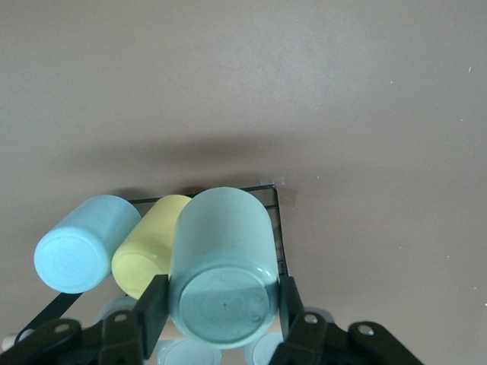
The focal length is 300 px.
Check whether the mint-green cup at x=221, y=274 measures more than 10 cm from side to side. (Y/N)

N.

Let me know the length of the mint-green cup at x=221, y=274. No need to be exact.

About 10 cm.

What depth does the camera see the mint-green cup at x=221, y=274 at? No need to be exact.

About 14 cm.

